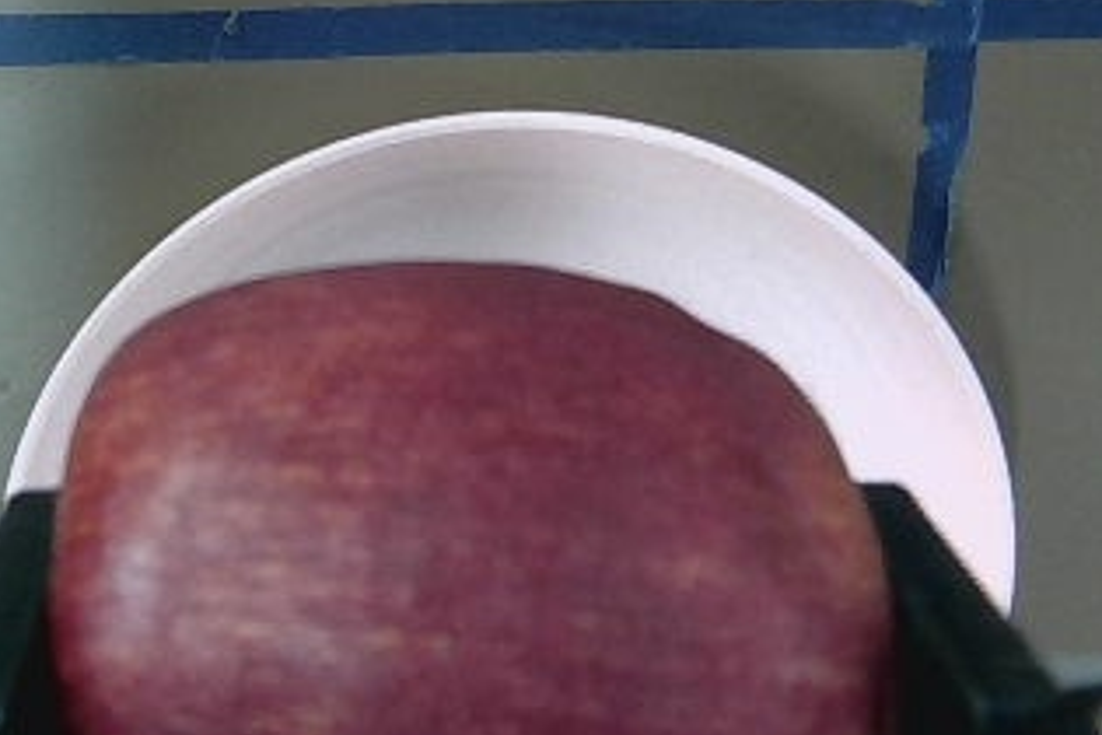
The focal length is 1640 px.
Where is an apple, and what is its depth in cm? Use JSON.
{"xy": [474, 603], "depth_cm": 12.2}
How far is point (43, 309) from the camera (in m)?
0.327
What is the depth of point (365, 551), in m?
0.123
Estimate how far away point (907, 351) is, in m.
0.309
